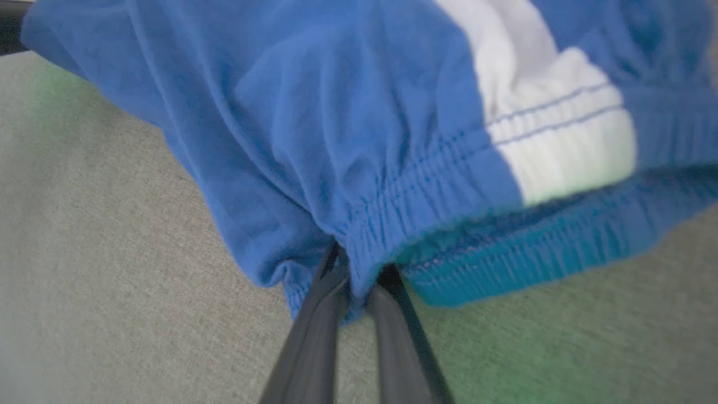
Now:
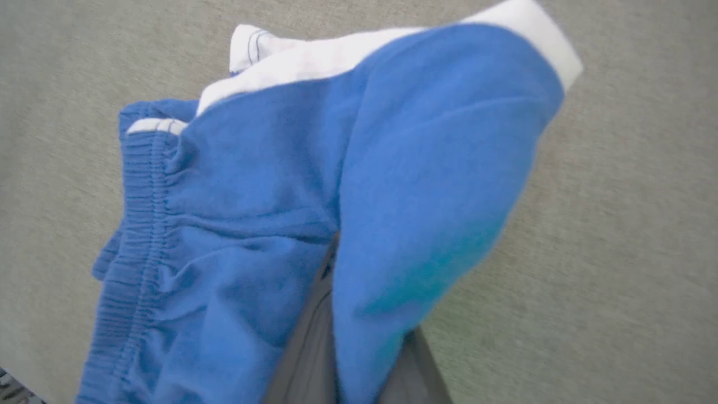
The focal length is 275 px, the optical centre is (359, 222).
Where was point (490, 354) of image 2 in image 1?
out of view
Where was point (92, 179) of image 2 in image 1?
[109, 232]
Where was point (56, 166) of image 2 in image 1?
[74, 208]
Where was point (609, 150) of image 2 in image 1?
out of view
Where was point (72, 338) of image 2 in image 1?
out of view
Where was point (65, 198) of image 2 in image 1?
[84, 250]
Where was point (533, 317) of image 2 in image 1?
out of view
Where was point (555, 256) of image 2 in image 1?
out of view
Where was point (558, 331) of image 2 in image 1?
out of view
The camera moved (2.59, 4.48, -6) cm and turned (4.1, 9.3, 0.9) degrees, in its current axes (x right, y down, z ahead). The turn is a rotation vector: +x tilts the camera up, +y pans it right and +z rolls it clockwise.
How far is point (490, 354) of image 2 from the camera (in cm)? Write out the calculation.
In image 1: out of view, so can't triangulate
Estimated depth ≈ 12.0 cm
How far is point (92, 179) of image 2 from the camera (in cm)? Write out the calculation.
In image 1: (109, 232)
Lens distortion: too large to triangulate
Estimated depth ≈ 17.5 cm
